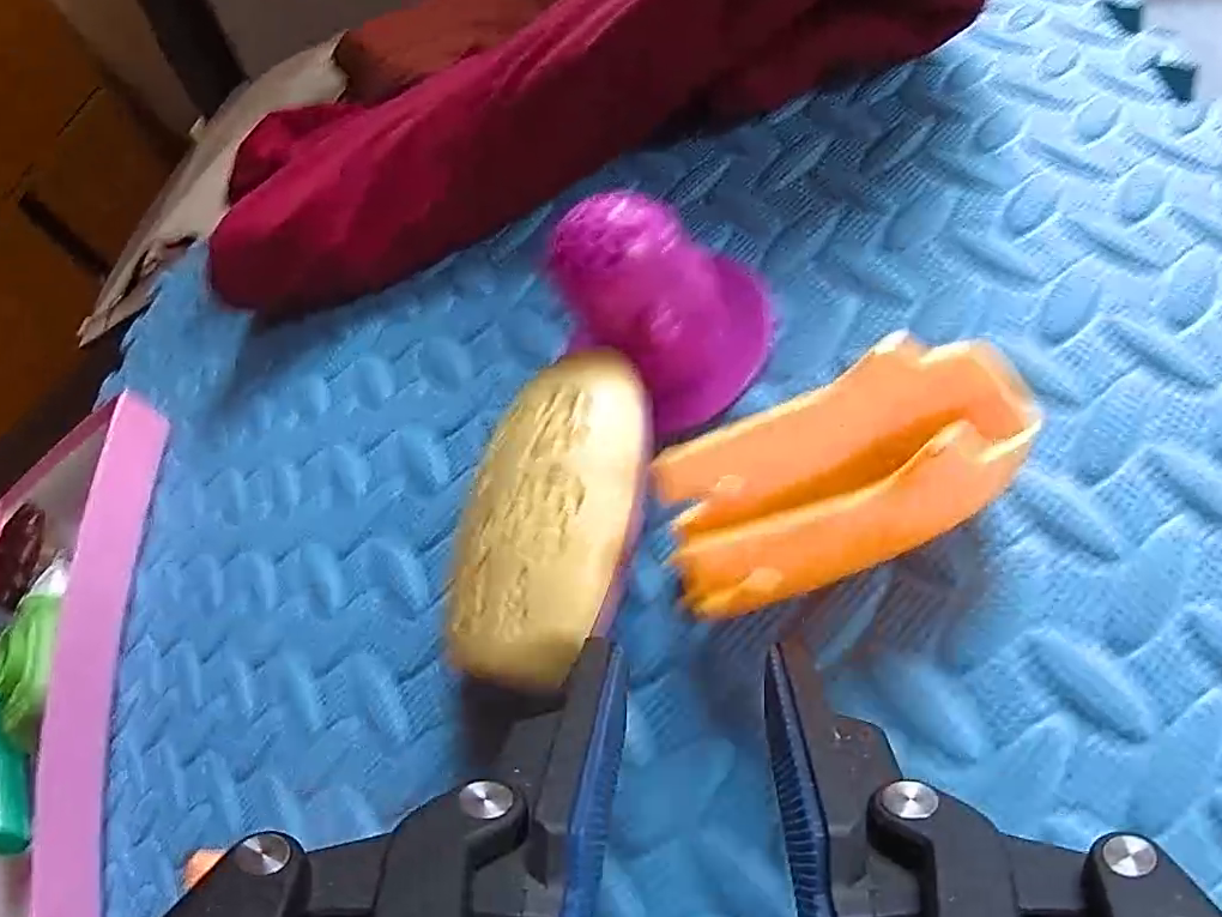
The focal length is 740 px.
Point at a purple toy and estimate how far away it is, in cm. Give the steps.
Location: (691, 315)
Edge pixels: (564, 215), (743, 390)
Size in the image = √((743 − 564)² + (390 − 215)²) = 250 px
Real size ≈ 5.6 cm
Depth = focal length × real size / size in the image = 740 × 5.6 / 250 = 16.6 cm
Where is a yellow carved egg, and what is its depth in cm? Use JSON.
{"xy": [551, 522], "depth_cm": 13.3}
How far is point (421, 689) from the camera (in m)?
0.160
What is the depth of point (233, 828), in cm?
15.9
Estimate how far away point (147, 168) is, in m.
1.057
